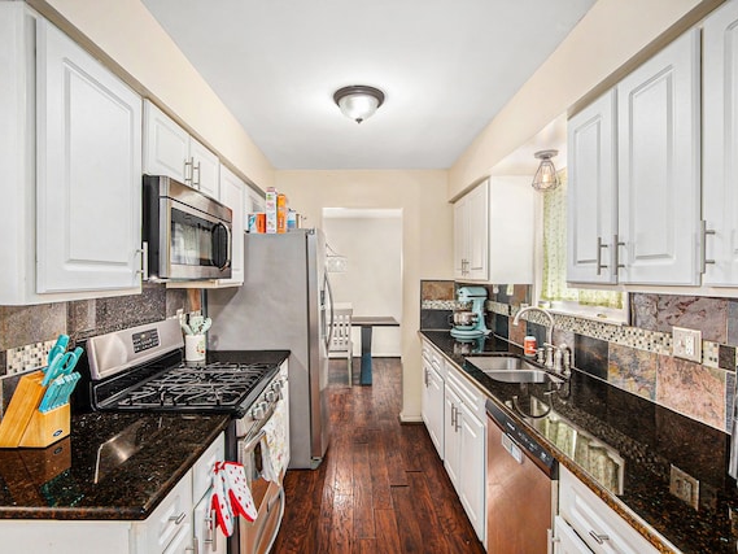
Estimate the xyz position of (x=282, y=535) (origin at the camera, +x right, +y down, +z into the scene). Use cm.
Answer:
(-47, 140, 234)

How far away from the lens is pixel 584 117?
1.73 metres

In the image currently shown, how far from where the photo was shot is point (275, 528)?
227 centimetres

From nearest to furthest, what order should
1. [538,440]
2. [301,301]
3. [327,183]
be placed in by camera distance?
[538,440]
[301,301]
[327,183]

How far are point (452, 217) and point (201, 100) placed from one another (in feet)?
8.28

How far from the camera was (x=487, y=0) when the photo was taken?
1.62 m

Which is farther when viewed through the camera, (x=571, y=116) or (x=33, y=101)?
(x=571, y=116)

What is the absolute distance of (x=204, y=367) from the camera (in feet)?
8.23

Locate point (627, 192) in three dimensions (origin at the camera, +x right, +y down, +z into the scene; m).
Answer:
(0.87, -0.28, 1.46)

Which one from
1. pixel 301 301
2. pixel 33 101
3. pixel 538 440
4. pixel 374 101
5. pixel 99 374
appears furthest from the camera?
pixel 301 301

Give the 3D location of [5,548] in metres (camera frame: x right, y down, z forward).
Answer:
(-0.88, 0.65, 1.04)

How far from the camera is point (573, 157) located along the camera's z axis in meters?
1.78

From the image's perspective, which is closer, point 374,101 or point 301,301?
point 374,101

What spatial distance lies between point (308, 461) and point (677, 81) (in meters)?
2.94

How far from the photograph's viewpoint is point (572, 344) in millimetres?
2424

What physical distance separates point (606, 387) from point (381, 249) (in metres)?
5.30

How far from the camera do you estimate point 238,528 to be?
1740mm

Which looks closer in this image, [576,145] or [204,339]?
[576,145]

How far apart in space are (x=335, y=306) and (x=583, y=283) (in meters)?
4.64

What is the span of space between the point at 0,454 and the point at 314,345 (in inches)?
76.1

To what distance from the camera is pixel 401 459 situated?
3260 millimetres

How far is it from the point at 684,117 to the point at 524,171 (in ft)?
5.82

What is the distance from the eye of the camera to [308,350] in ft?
10.1
